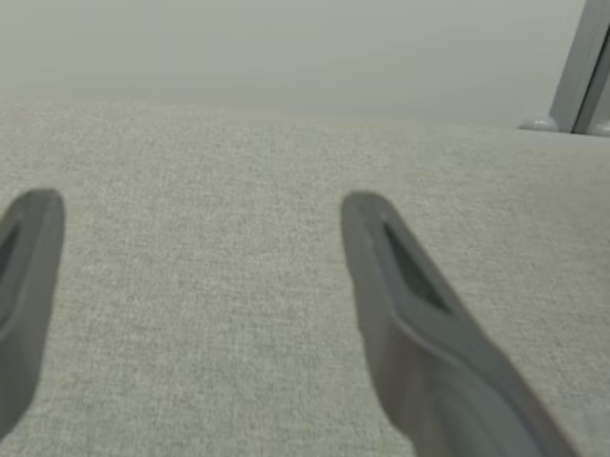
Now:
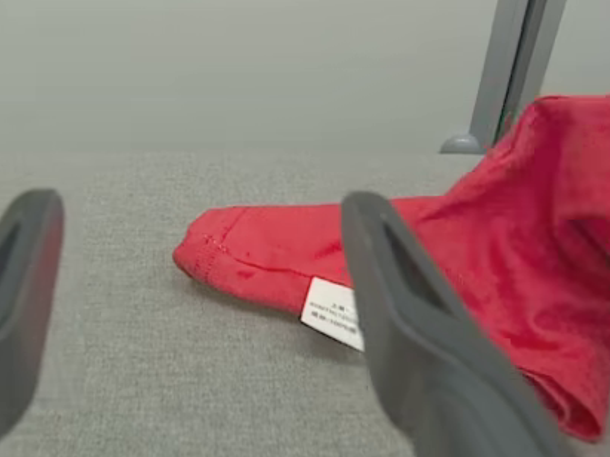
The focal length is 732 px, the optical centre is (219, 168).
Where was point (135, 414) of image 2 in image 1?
[229, 348]
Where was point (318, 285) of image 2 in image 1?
hidden
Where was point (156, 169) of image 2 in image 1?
[243, 123]
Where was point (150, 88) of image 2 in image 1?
[228, 48]
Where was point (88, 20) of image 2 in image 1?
out of view
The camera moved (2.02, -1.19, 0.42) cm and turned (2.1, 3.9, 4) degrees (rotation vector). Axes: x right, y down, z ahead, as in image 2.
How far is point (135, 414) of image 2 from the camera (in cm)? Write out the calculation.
Match in image 1: (229, 348)
Lens distortion: small
With the camera's turn undone = (229, 348) rotated by (-2.1, -3.9, -4) degrees = (193, 377)
Disparity in x = 193 - 135 = 58 px
Pixels from centre = 193 - 219 = -26 px
Depth = (focal length * move right - pixels from centre * move ahead) / disparity = (732 * 2.02 - (-26) * 0.42) / 58 = (1478.64 - (-10.92)) / 58 = 1489.56 / 58 = 25.7 cm
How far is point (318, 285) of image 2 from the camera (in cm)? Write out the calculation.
Match in image 1: hidden, so can't triangulate
Depth by eye: about 29.7 cm
